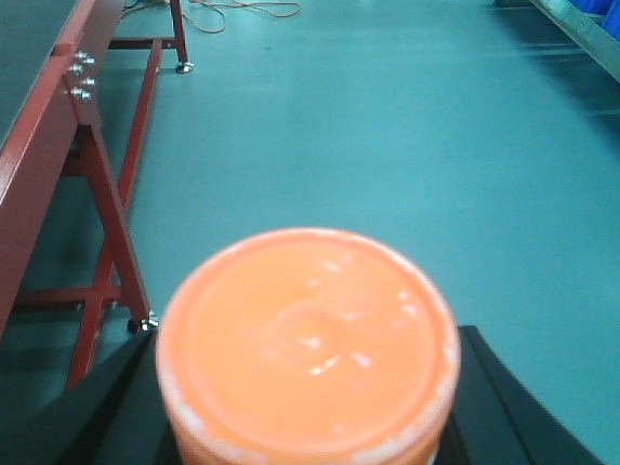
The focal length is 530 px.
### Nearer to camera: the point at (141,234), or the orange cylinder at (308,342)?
The orange cylinder at (308,342)

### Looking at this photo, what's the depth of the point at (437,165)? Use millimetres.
1875 mm

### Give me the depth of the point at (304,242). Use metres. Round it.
0.11 m

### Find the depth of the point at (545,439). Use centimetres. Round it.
9 cm

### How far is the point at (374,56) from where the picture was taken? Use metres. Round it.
2.40 m

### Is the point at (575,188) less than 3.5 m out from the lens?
Yes

